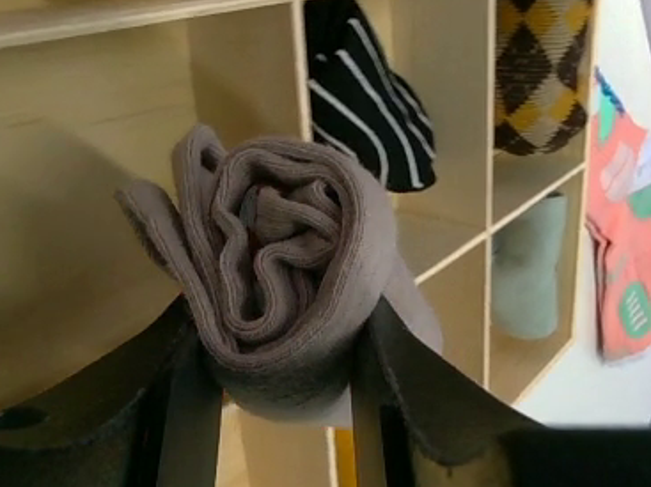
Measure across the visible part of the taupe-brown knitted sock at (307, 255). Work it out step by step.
True span ~ 4.0 cm
Endpoints: (193, 318), (391, 210)
Apparent span = sqrt((391 - 193)**2 + (318 - 210)**2) = 226 px
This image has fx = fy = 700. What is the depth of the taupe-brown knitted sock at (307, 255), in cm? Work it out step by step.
Distance from the camera = focal length * true span / apparent span = 700 * 4.0 / 226 = 12.4 cm
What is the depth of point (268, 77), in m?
0.198
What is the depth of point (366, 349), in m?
0.108
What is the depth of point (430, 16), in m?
0.280
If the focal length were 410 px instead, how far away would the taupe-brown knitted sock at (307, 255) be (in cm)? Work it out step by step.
Distance from the camera = focal length * true span / apparent span = 410 * 4.0 / 226 = 7.3 cm
